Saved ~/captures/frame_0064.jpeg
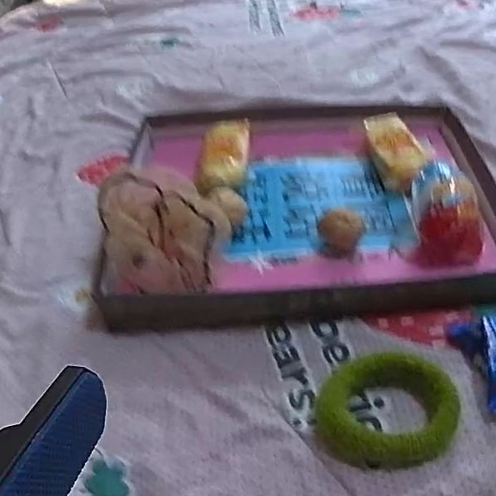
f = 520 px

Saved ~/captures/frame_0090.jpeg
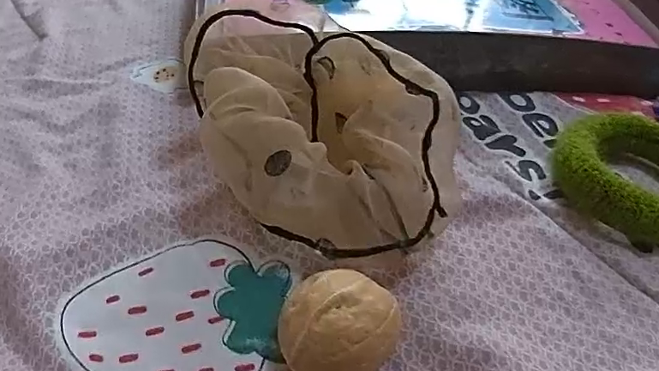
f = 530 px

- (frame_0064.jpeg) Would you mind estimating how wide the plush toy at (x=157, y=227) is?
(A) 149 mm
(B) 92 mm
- (B) 92 mm
